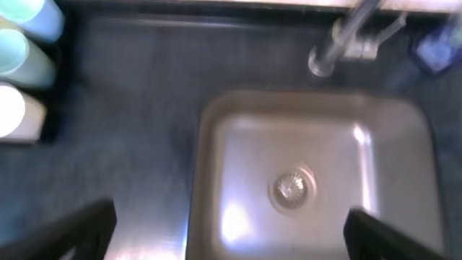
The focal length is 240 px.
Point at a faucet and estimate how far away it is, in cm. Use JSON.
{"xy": [339, 43], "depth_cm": 34.5}
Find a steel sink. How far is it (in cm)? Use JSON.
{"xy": [325, 144], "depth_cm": 41.4}
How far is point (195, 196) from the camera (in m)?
0.391
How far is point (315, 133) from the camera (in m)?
0.418
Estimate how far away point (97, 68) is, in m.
0.431
